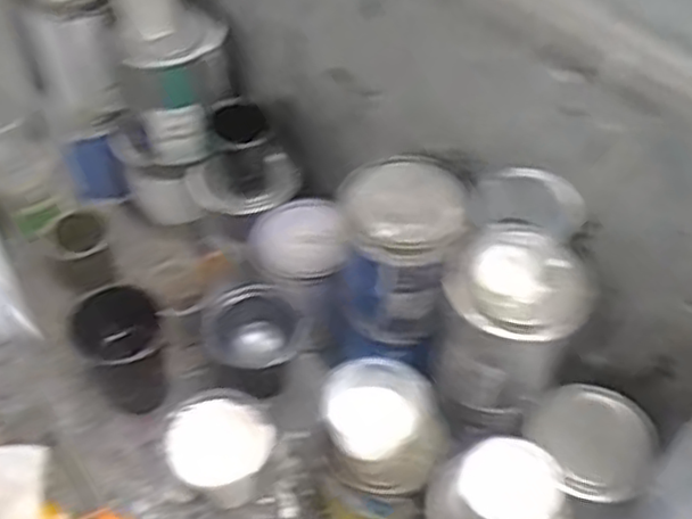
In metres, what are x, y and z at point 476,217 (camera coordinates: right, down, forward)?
(0.102, -0.032, 0.621)

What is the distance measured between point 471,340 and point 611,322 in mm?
148

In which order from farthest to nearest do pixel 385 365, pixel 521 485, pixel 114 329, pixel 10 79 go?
pixel 10 79, pixel 114 329, pixel 385 365, pixel 521 485

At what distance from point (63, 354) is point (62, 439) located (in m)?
0.10

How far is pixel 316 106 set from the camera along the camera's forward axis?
2.639 ft

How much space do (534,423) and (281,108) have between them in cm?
41.3

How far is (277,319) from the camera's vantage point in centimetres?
80.5

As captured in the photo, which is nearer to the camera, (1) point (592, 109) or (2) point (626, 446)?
(1) point (592, 109)

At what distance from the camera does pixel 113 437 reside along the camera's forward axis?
2.727 ft

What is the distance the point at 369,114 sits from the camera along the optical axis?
0.75 metres

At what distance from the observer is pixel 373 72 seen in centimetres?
72.3

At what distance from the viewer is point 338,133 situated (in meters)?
0.80

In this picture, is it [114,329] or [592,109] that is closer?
[592,109]

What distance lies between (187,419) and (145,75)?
32.9 cm

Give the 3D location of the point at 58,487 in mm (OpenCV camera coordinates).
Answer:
(-277, 221, 781)

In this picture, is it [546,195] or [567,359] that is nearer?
[546,195]

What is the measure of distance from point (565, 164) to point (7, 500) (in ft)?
1.88

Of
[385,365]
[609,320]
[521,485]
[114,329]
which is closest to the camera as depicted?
[521,485]

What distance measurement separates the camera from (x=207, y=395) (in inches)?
29.24

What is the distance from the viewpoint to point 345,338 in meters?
0.81

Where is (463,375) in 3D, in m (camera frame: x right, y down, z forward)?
(0.099, 0.097, 0.662)

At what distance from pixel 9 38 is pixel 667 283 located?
2.311ft

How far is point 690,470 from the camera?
1.957 feet
